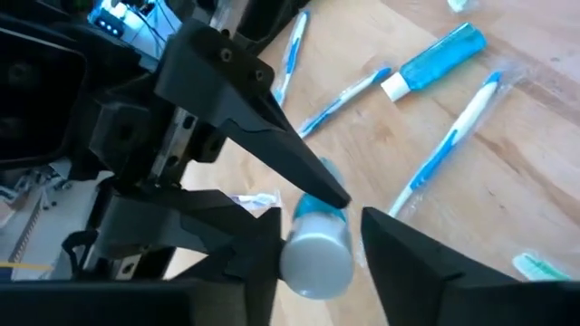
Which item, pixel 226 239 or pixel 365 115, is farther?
pixel 365 115

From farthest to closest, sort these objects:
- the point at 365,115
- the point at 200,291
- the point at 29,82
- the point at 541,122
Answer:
the point at 365,115
the point at 541,122
the point at 29,82
the point at 200,291

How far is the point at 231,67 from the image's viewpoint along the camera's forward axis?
0.382 feet

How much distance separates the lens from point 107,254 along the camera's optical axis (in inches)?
4.66

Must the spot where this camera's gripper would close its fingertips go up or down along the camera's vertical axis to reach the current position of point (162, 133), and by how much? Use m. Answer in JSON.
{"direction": "up", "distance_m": 0.033}

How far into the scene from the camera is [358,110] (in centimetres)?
32.3

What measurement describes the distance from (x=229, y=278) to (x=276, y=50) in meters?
0.466

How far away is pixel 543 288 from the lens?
3.7 centimetres

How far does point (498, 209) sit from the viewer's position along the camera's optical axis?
0.208 meters

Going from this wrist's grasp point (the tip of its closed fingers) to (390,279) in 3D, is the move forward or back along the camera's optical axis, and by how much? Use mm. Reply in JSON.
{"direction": "back", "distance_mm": 28}

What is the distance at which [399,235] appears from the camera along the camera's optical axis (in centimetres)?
8.0

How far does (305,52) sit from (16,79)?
14.73 inches

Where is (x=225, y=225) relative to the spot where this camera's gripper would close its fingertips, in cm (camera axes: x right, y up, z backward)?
(-3.8, -0.5, -1.0)

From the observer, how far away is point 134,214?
115mm

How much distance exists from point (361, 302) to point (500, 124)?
181 mm

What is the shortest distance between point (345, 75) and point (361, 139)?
9.7 cm

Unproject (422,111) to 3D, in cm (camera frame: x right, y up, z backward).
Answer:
(12.2, 5.1, -27.4)

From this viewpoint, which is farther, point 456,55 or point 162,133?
point 456,55

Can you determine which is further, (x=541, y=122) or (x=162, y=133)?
(x=541, y=122)

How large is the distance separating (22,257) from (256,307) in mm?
5365

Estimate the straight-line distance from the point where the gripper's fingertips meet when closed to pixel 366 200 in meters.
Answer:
0.178

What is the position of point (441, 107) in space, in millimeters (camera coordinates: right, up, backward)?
(135, 53, -264)

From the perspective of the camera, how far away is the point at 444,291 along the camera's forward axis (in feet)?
0.186

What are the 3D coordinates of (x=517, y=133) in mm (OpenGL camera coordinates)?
(169, 24, -219)

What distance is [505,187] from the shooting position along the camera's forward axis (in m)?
0.211

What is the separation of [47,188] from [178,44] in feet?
17.576

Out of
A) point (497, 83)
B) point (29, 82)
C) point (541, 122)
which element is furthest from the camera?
point (497, 83)
